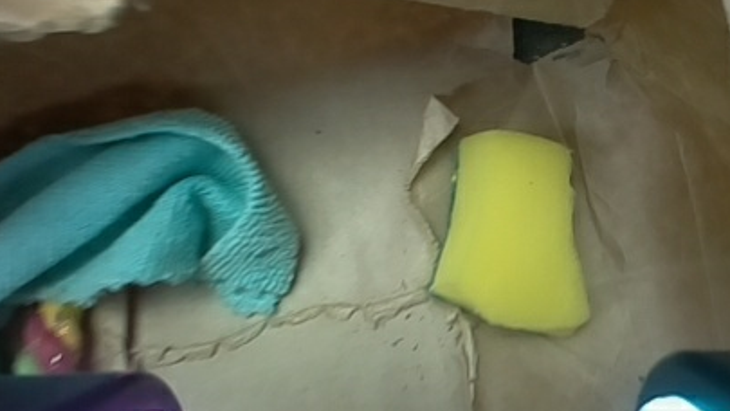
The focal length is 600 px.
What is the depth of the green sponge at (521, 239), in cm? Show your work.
True size ~ 5.6 cm
Endpoints: (504, 326), (542, 137)
Size in the image = sqrt((542 - 504)**2 + (326 - 137)**2) = 193 px
Distance = focal length * true size / size in the image = 600 * 5.6 / 193 = 17.4 cm
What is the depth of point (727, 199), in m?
0.155
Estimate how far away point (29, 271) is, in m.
0.164
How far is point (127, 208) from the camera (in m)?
0.174
